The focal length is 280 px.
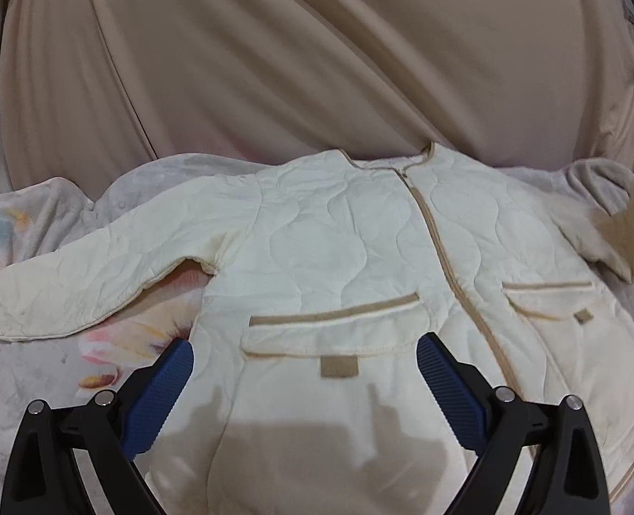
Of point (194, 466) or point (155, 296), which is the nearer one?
point (194, 466)

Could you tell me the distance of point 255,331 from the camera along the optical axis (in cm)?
22.6

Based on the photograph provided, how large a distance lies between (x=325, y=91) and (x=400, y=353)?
1.220 ft

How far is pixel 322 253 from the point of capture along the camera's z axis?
302 mm

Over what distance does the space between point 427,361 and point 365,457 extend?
0.088 meters

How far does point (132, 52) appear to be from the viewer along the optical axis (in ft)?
0.994

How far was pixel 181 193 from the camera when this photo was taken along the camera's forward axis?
14.83 inches

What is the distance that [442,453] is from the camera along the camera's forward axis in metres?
0.137

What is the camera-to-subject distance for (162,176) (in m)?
0.408

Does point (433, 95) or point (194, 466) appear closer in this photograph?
point (194, 466)

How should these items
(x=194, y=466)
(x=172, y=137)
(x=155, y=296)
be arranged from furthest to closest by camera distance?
(x=172, y=137) → (x=155, y=296) → (x=194, y=466)

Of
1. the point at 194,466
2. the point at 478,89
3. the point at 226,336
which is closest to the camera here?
the point at 194,466

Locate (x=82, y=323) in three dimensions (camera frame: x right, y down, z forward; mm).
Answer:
(-277, 80, 246)

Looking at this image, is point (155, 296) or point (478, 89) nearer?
point (155, 296)

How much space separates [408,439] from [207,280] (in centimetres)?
26.1

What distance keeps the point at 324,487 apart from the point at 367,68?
0.471 m

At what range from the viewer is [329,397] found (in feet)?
0.575

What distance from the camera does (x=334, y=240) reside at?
31.6 cm

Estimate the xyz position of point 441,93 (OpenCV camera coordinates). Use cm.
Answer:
(20.2, -25.9, 36.9)

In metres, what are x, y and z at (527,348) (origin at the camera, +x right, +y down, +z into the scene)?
(0.185, 0.079, 0.189)

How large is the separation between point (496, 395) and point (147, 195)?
485mm

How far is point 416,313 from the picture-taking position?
237 millimetres

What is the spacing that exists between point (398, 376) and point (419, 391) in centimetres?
1.9
